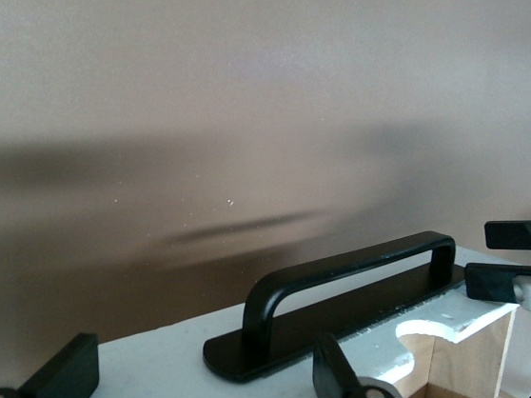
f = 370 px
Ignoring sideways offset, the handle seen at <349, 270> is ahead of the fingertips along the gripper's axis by 26 millimetres.
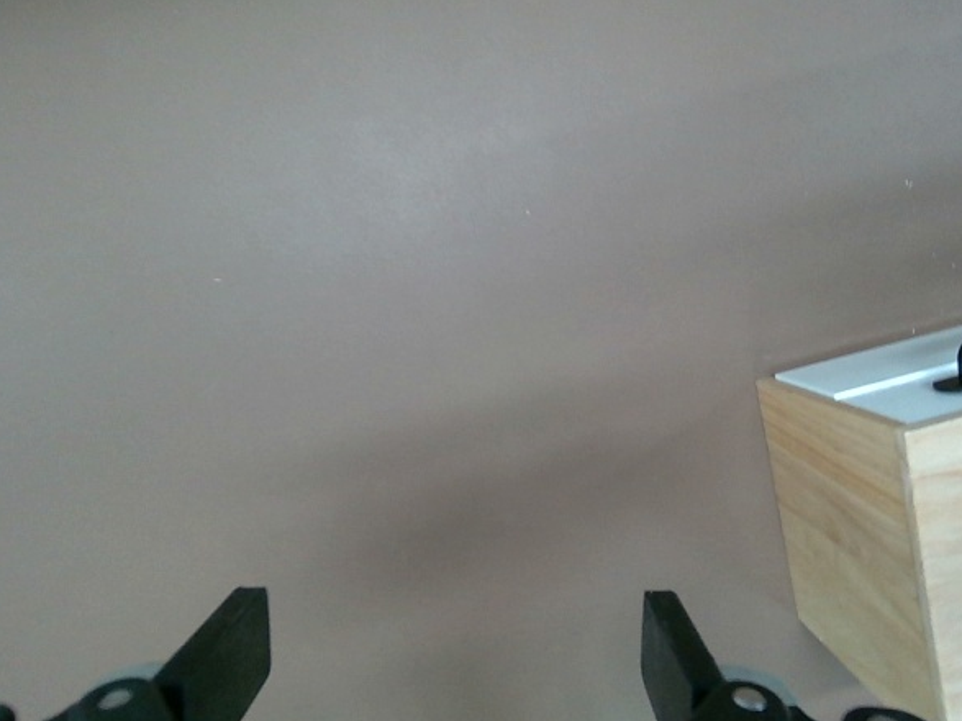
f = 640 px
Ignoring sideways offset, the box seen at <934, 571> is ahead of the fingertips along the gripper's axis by 239 millimetres.
